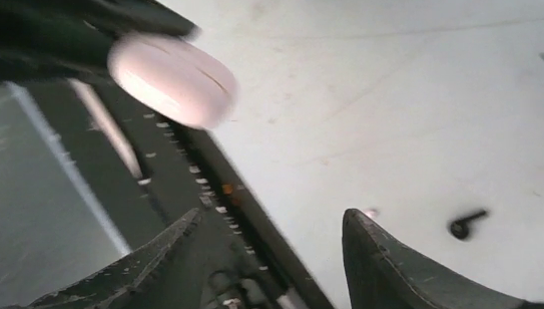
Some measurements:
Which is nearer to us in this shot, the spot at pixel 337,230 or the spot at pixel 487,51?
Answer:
The spot at pixel 487,51.
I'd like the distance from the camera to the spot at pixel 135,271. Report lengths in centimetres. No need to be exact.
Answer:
Approximately 9 cm.
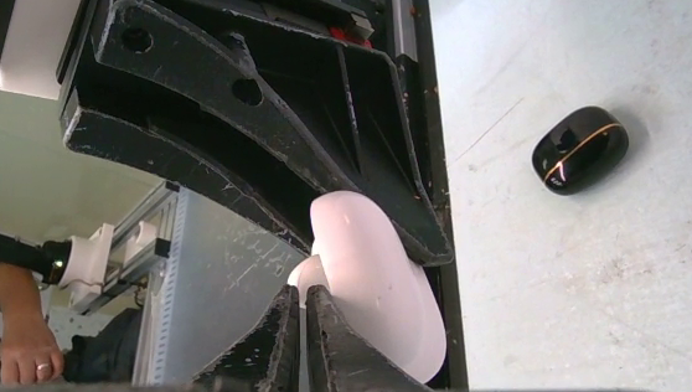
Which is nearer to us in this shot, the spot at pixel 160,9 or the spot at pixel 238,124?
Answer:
The spot at pixel 160,9.
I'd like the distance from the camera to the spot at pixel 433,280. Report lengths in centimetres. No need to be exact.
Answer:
Approximately 41 cm.
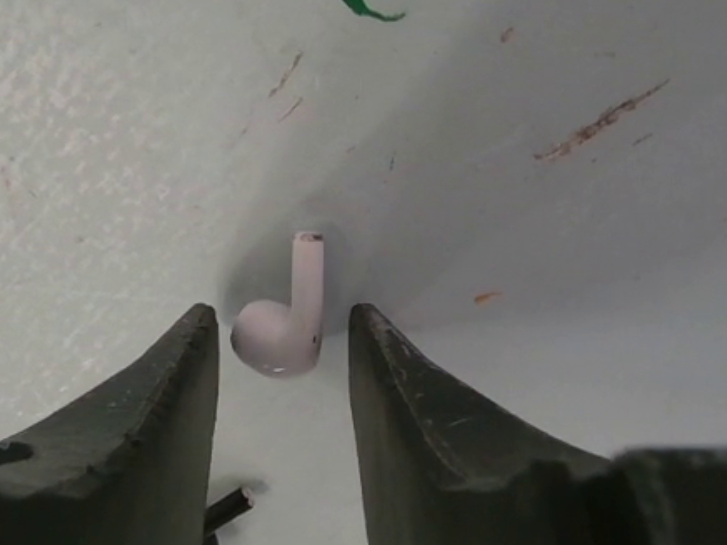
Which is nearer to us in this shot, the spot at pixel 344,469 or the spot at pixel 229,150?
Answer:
The spot at pixel 229,150.
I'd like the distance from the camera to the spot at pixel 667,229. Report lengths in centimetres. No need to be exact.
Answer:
Approximately 14 cm.
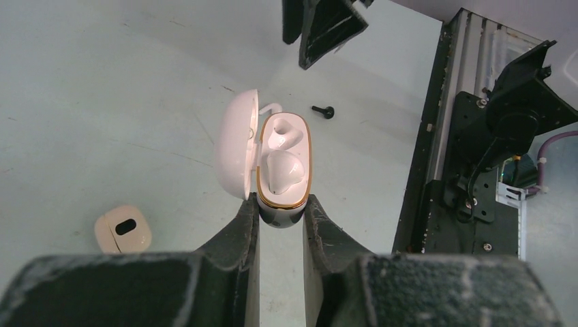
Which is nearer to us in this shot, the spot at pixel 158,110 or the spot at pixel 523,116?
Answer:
The spot at pixel 523,116.
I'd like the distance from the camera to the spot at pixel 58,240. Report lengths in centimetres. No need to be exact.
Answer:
Approximately 29 cm.
